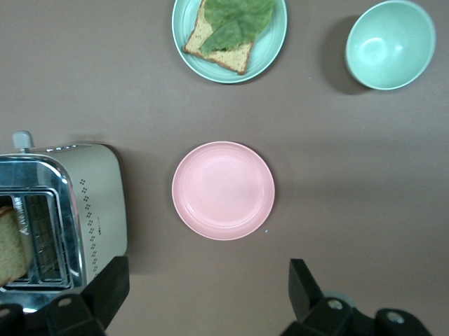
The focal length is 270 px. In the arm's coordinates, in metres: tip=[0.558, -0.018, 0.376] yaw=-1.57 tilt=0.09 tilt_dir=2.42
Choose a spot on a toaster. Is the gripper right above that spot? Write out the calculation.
Toaster: at (63, 189)
Going straight down, the gripper lands at: (233, 172)
Offset right in the image ≈ -0.230 m
Offset up in the image ≈ 0.008 m, ignoring height (the point only appears below the landing spot because of the viewpoint)
Image right, in the arm's axes = (cos(yaw), sin(yaw)) = (cos(-1.57), sin(-1.57)) = (0.001, -1.000)
Image up, in the arm's axes = (-sin(yaw), cos(yaw)) = (1.000, 0.001)
Move = offset right × image right + offset up × image up = -0.230 × (0.001, -1.000) + 0.008 × (1.000, 0.001) = (0.008, 0.230) m
Target = tip + move = (0.558, -0.018) + (0.008, 0.230) = (0.566, 0.212) m
Distance to move = √(0.008² + 0.230²) = 0.230 m
Lined up (within 0.02 m)? 0.230 ≥ 0.02, so no
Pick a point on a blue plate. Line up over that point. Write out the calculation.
Blue plate: at (267, 47)
Going straight down, the gripper lands at: (233, 172)
Offset right in the image ≈ 0.066 m
Offset up in the image ≈ 0.228 m
Image right, in the arm's axes = (cos(yaw), sin(yaw)) = (cos(-1.57), sin(-1.57)) = (0.001, -1.000)
Image up, in the arm's axes = (-sin(yaw), cos(yaw)) = (1.000, 0.001)
Move = offset right × image right + offset up × image up = 0.066 × (0.001, -1.000) + 0.228 × (1.000, 0.001) = (0.228, -0.066) m
Target = tip + move = (0.558, -0.018) + (0.228, -0.066) = (0.786, -0.084) m
Distance to move = √(0.228² + (-0.066)²) = 0.237 m
Lined up to begin with (within 0.02 m)? 0.237 ≥ 0.02, so no
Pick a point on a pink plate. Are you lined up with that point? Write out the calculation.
Pink plate: at (223, 185)
Going straight down, the gripper lands at: (233, 172)
Offset right in the image ≈ -0.019 m
Offset up in the image ≈ -0.025 m
Image right, in the arm's axes = (cos(yaw), sin(yaw)) = (cos(-1.57), sin(-1.57)) = (0.001, -1.000)
Image up, in the arm's axes = (-sin(yaw), cos(yaw)) = (1.000, 0.001)
Move = offset right × image right + offset up × image up = -0.019 × (0.001, -1.000) + (-0.025) × (1.000, 0.001) = (-0.025, 0.019) m
Target = tip + move = (0.558, -0.018) + (-0.025, 0.019) = (0.533, 0.001) m
Distance to move = √((-0.025)² + 0.019²) = 0.031 m
Lined up (within 0.02 m)? 0.031 ≥ 0.02, so no
